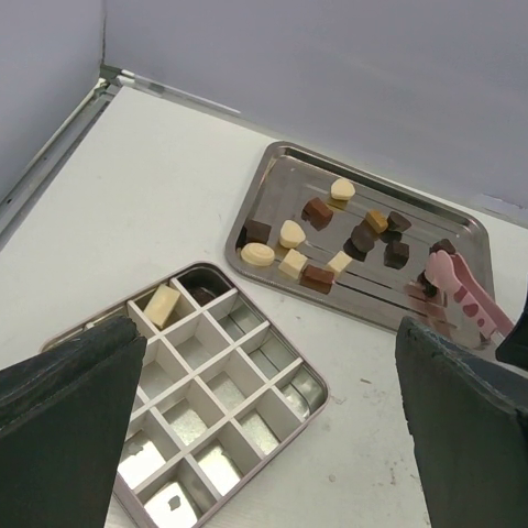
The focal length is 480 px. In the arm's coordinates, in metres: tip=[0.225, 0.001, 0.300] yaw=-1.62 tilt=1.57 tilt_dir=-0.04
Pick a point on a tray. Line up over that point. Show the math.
Tray: at (229, 352)
Where the gripper would land: (162, 521)
Offset right in the image ≈ 0.031 m
Offset up in the image ≈ 0.126 m
Image right, in the arm's axes = (cos(yaw), sin(yaw)) = (cos(-1.62), sin(-1.62)) = (-0.049, -0.999)
Image up, in the arm's axes = (-sin(yaw), cos(yaw)) = (0.999, -0.049)
Move = offset right · image right + offset up · image up = 0.031 · (-0.049, -0.999) + 0.126 · (0.999, -0.049) = (0.124, -0.037) m
Goal = tip + move = (0.225, 0.001) + (0.124, -0.037) = (0.349, -0.036) m
Distance to move = √(0.124² + (-0.037)²) = 0.129 m
Lined up before moving (within 0.02 m)? 0.129 ≥ 0.02, so no
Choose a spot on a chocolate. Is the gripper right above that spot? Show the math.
Chocolate: at (316, 279)
Where the gripper would land: (162, 521)
Offset right in the image ≈ 0.130 m
Offset up in the image ≈ 0.260 m
Image right, in the arm's axes = (cos(yaw), sin(yaw)) = (cos(-1.62), sin(-1.62)) = (-0.049, -0.999)
Image up, in the arm's axes = (-sin(yaw), cos(yaw)) = (0.999, -0.049)
Move = offset right · image right + offset up · image up = 0.130 · (-0.049, -0.999) + 0.260 · (0.999, -0.049) = (0.253, -0.143) m
Goal = tip + move = (0.225, 0.001) + (0.253, -0.143) = (0.478, -0.142) m
Distance to move = √(0.253² + (-0.143)²) = 0.291 m
Lined up (within 0.02 m)? 0.291 ≥ 0.02, so no
